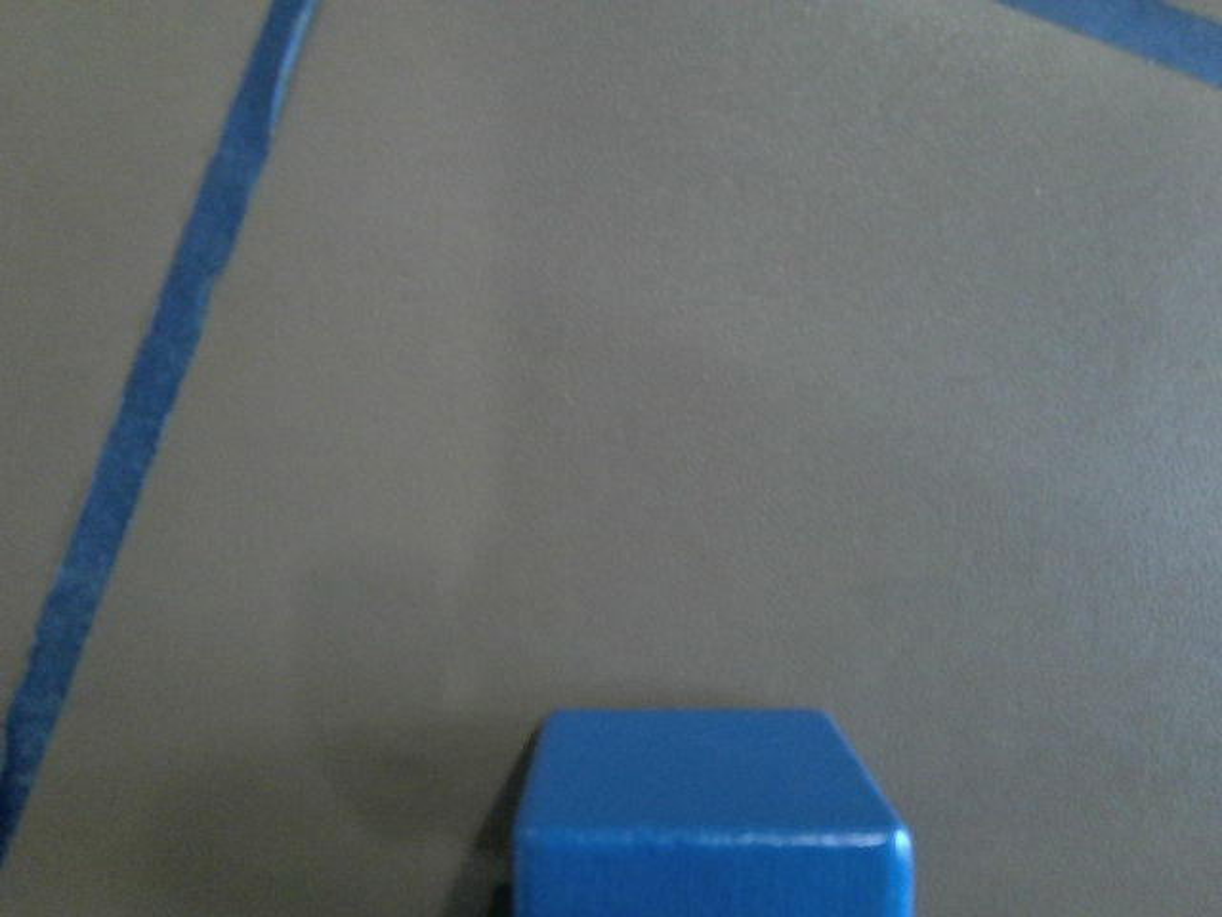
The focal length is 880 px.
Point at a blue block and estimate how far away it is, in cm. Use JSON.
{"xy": [659, 812], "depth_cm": 11.7}
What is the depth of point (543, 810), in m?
0.118
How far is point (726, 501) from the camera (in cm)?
16.2
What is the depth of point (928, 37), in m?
0.159
